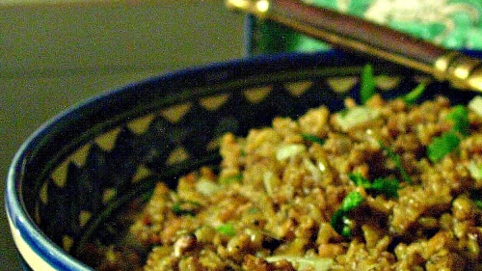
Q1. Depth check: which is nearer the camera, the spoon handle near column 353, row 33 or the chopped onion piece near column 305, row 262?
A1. the chopped onion piece

